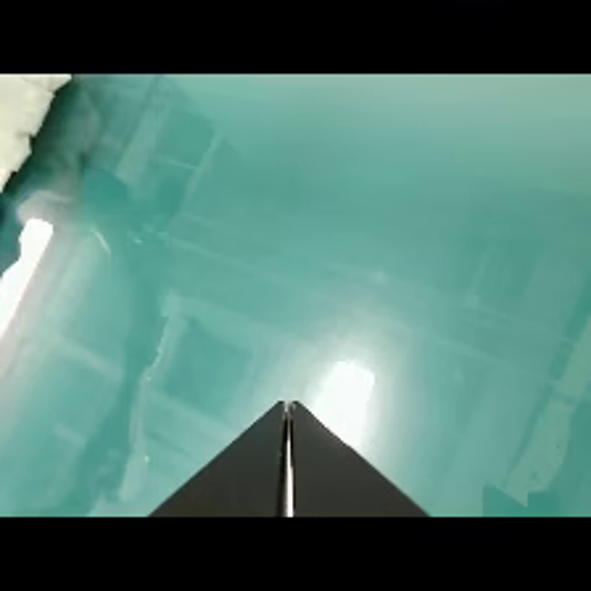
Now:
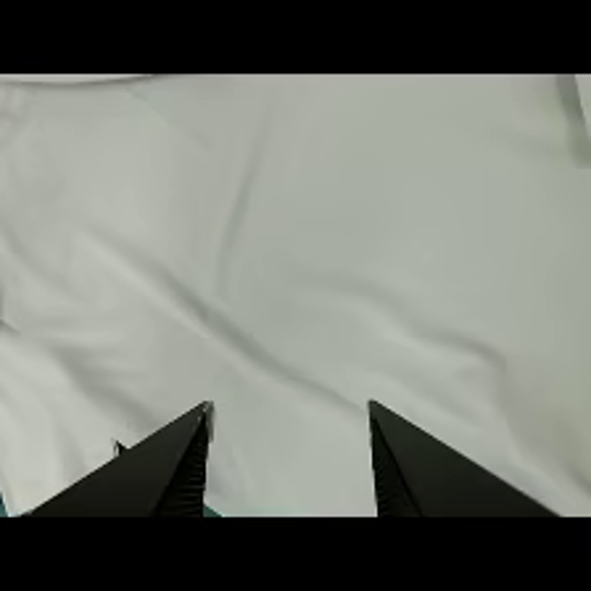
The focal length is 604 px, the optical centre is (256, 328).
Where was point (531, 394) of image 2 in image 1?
out of view
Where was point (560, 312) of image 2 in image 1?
out of view
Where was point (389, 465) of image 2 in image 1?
on the gripper
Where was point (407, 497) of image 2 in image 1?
on the gripper
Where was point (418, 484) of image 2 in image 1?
on the gripper
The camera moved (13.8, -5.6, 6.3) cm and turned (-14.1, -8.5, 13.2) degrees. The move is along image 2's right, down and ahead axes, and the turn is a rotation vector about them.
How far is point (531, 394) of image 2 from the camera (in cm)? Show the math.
In image 1: out of view, so can't triangulate
Estimated depth ≈ 33.7 cm
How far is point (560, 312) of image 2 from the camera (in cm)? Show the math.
In image 1: out of view, so can't triangulate
Estimated depth ≈ 32.6 cm
